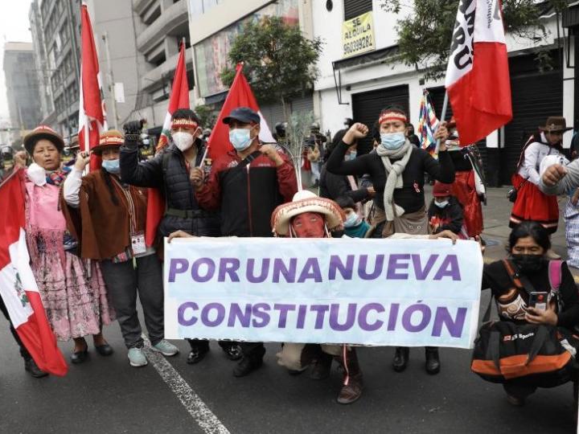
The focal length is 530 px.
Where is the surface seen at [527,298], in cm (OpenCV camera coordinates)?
(141, 49, 305)

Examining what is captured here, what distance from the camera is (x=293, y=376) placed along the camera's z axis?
3.96m

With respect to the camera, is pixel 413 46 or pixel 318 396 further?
pixel 413 46

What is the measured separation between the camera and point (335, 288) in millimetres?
3389

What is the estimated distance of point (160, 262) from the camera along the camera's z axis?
4527 mm

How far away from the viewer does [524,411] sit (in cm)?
314

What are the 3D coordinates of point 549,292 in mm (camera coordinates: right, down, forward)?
(1537, 445, 3018)

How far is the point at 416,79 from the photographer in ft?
48.3

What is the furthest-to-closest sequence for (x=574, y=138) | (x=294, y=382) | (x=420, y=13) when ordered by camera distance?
(x=420, y=13) → (x=574, y=138) → (x=294, y=382)

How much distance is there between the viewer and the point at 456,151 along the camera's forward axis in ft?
18.0

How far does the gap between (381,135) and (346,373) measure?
184 centimetres

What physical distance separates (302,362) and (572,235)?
12.9 feet

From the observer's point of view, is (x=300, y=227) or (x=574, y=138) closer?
(x=300, y=227)

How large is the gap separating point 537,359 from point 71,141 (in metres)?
13.2

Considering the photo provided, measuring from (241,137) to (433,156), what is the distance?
1700 millimetres

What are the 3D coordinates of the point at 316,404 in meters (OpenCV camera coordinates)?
(0.18, 1.24, 3.49)

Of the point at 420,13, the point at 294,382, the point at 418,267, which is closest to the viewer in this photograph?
the point at 418,267

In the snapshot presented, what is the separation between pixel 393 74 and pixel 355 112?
2.78 metres

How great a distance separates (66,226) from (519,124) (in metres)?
10.6

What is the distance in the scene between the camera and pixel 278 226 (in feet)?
12.0

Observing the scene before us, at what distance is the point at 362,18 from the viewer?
52.9 ft

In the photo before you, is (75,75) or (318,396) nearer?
(318,396)

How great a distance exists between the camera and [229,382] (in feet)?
13.0
